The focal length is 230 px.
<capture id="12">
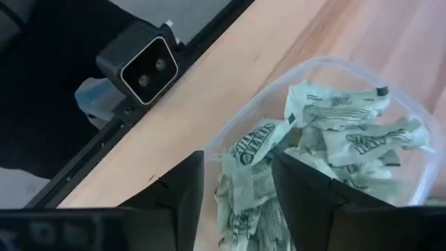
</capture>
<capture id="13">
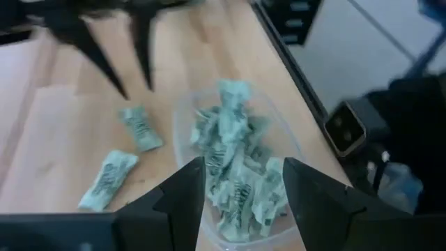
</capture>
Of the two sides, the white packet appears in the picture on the left.
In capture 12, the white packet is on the right.
